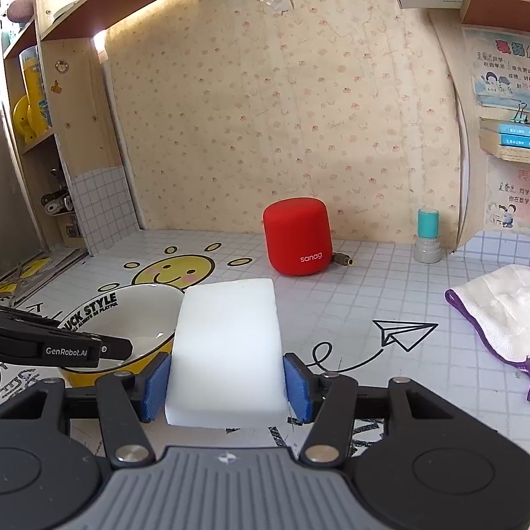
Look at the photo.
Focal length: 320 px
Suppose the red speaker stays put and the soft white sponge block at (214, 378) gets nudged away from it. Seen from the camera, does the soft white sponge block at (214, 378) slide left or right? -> left
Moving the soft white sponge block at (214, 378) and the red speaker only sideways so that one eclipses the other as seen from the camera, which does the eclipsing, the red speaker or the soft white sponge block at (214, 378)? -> the soft white sponge block
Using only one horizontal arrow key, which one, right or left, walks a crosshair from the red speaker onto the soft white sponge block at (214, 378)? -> left
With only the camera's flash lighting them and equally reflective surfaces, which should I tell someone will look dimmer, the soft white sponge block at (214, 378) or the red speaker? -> the red speaker
